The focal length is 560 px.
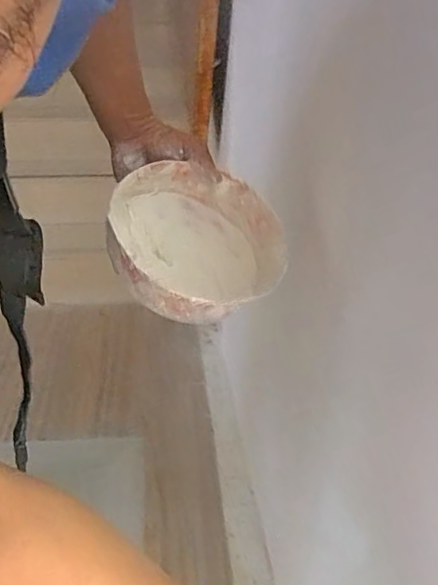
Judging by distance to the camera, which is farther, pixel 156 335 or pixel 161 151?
pixel 156 335

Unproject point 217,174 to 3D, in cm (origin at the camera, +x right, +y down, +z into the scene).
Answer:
(-0.2, -14.8, 69.2)

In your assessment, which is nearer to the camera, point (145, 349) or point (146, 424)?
point (146, 424)

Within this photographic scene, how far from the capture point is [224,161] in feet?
2.264

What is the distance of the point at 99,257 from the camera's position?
1.797 metres

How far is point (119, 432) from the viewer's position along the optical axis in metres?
1.300

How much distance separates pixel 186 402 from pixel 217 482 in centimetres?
27.5

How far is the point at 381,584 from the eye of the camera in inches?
20.53

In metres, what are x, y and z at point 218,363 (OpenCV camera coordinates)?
(-0.002, 0.186, 1.490)

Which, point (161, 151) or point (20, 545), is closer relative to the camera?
point (20, 545)

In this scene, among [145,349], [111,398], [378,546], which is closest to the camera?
[378,546]

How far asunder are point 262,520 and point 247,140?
73.8cm

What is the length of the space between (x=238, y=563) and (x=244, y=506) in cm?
11.2

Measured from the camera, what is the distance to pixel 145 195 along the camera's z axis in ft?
2.165

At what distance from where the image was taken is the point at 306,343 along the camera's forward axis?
724 millimetres

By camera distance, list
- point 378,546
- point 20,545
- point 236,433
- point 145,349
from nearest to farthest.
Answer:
1. point 20,545
2. point 378,546
3. point 236,433
4. point 145,349

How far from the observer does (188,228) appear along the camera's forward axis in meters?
0.678

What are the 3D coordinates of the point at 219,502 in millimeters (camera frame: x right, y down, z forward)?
(0, 421, 1139)

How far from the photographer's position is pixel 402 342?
0.480m

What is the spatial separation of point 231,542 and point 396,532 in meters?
0.631

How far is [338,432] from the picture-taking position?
0.635m

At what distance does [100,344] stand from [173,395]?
0.294 meters

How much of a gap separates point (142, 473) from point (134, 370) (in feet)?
1.207
